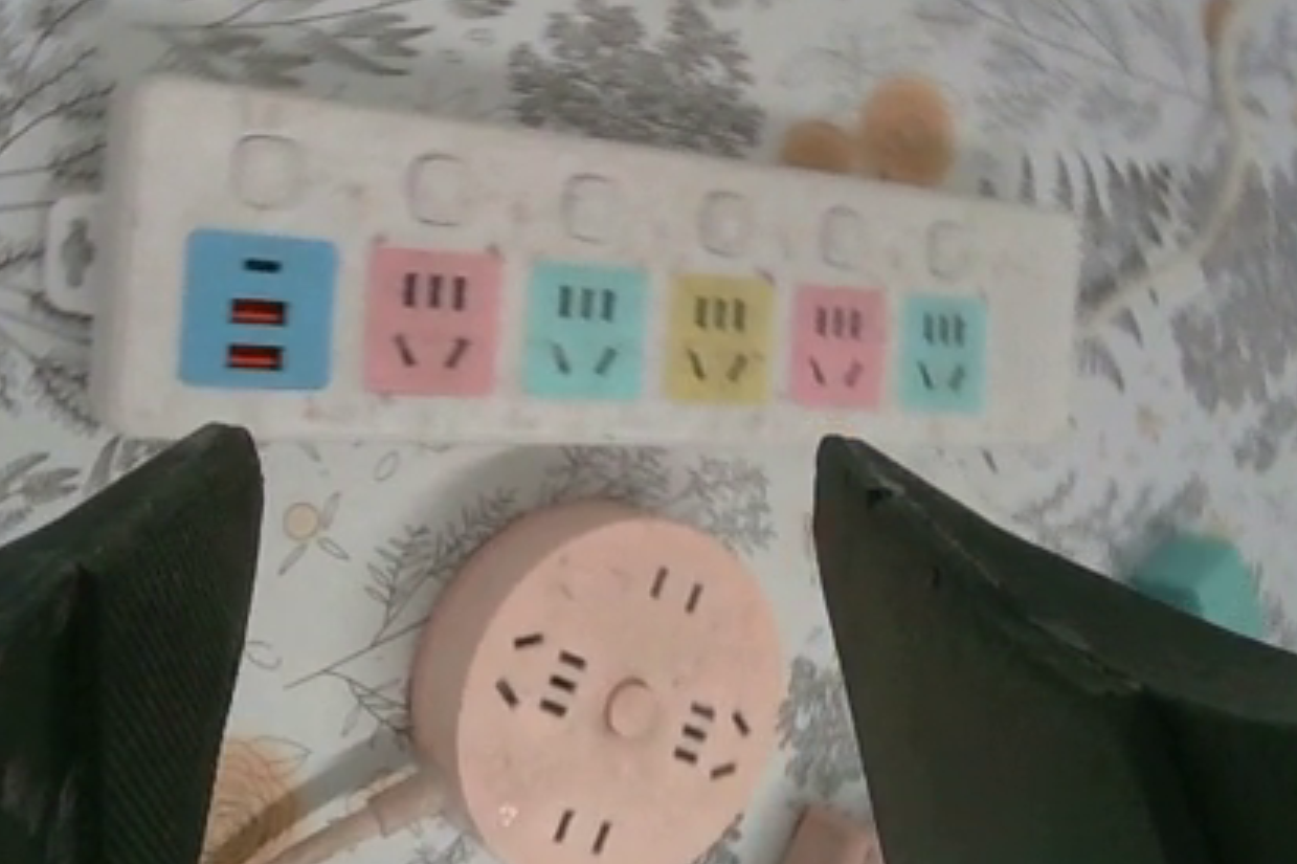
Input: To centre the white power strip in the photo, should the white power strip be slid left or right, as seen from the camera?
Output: right
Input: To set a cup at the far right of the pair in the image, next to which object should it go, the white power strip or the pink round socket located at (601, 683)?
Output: the pink round socket
